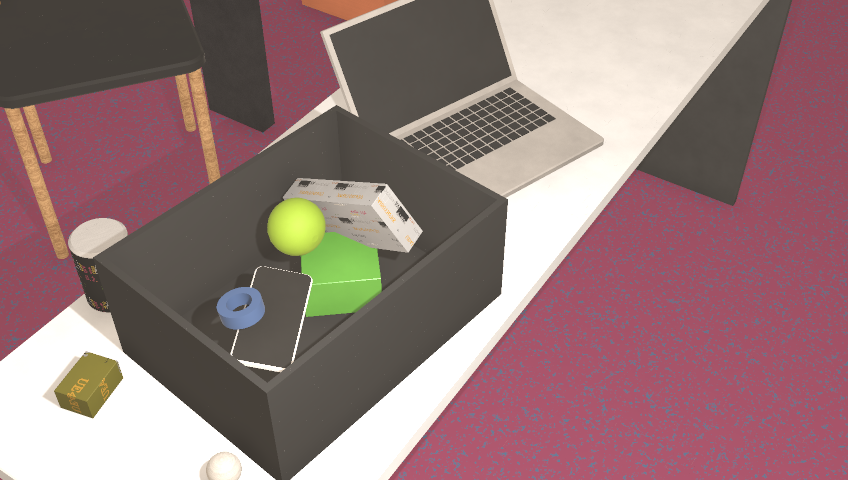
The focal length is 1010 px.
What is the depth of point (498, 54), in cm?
168.7
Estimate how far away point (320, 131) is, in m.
1.377
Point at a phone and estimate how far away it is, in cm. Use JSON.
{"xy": [276, 321], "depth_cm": 123.0}
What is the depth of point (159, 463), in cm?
117.0
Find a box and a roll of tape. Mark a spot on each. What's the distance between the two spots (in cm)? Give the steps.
Box: at (360, 212), depth ≈ 126.9 cm
Roll of tape: at (242, 316), depth ≈ 119.4 cm
Gap across the image ≈ 18.4 cm
Depth gap = 126.9 − 119.4 = 7.5 cm
Total distance = √(gap across the image² + depth gap²) = √(18.4² + 7.5²) = 19.9 cm
